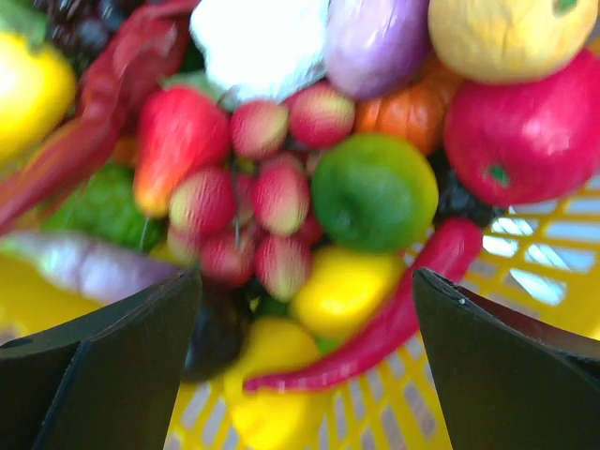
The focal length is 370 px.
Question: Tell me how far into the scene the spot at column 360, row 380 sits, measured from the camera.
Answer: 22.2 cm

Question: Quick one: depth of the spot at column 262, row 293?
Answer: 24.8 cm

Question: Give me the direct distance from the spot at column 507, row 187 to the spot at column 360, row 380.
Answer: 13.6 cm

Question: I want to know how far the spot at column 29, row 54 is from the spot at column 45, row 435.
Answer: 20.2 cm

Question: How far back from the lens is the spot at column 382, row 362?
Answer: 21.7 cm

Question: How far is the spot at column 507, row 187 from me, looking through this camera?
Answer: 17.8 cm

